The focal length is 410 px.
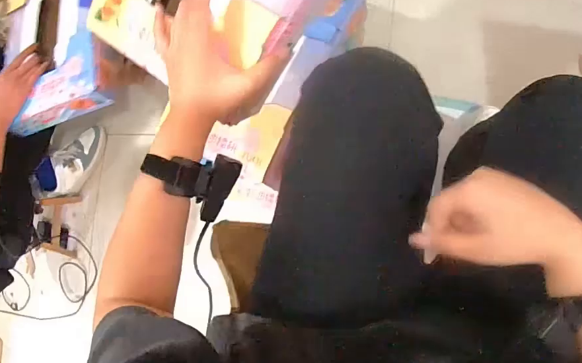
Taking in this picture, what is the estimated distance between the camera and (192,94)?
0.38m

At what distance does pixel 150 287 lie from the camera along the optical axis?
14.50 inches

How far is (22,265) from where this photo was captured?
3.747ft

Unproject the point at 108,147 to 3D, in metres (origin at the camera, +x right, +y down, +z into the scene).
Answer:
(-0.549, -0.112, 1.129)

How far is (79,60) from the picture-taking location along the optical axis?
671mm

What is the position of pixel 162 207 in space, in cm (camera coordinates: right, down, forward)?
(-12.2, 2.2, 37.0)

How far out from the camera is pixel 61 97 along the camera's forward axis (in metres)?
0.68

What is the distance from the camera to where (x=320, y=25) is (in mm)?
679

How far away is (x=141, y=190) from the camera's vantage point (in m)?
0.37

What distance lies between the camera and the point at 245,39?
377 mm

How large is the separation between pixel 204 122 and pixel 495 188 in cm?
27.1

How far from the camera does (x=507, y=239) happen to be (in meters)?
0.27

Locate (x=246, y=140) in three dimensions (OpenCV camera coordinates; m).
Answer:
(-0.075, -0.069, 0.685)
